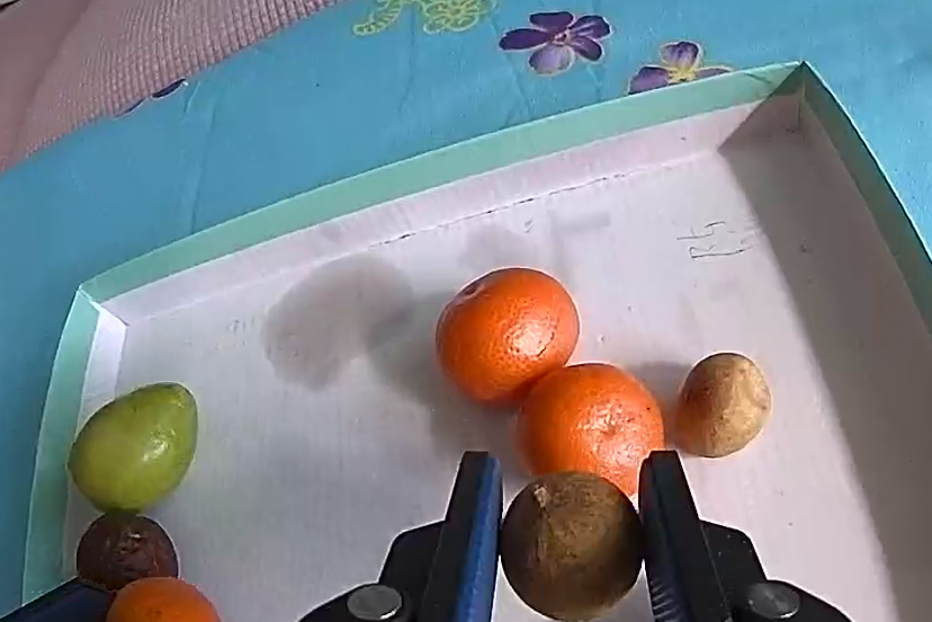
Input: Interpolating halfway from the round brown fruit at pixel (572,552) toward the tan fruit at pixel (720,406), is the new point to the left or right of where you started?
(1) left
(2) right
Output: (2) right
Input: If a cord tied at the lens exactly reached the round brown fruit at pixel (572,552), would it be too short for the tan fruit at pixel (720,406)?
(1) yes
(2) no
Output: (1) yes
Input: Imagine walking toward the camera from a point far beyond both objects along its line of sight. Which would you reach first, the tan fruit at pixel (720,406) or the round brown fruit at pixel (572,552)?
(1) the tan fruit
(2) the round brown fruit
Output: (1) the tan fruit
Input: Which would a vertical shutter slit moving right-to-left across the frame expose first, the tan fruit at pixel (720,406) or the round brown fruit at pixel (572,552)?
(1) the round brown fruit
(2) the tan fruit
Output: (2) the tan fruit
